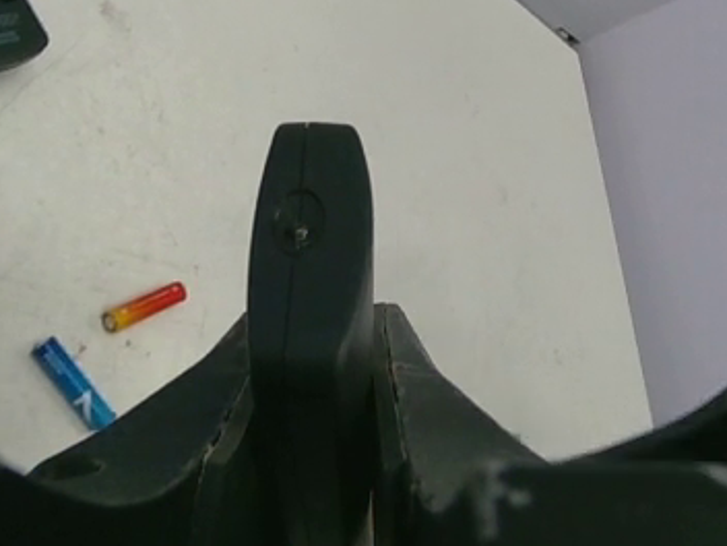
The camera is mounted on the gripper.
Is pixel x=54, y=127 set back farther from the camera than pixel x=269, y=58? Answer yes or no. no
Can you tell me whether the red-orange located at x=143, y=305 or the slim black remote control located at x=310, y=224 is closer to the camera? the slim black remote control
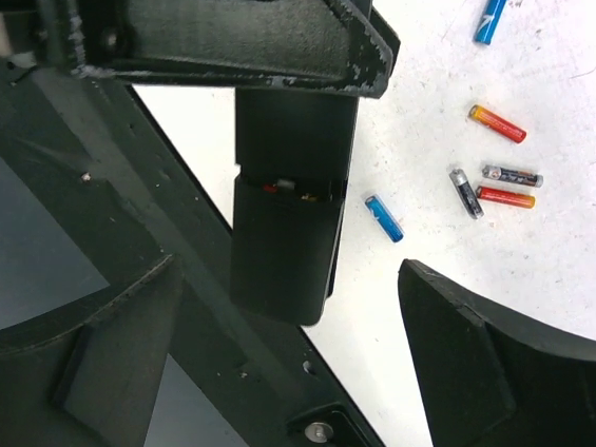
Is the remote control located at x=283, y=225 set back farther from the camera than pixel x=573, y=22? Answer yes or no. no
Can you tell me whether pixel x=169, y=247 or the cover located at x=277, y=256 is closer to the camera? the cover located at x=277, y=256
